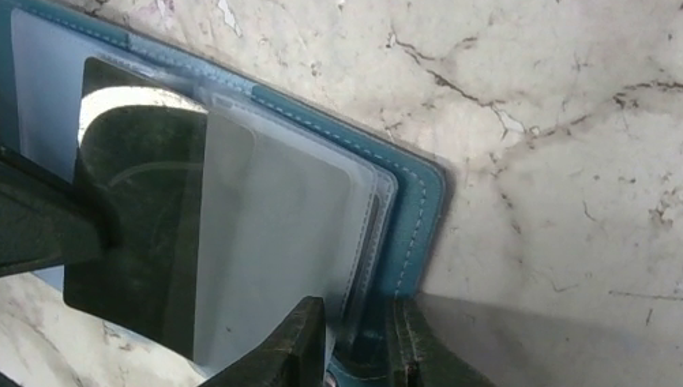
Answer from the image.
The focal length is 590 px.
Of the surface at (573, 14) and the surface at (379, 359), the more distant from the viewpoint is the surface at (379, 359).
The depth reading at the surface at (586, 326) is 12.5 cm.
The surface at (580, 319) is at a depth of 12.5 cm.
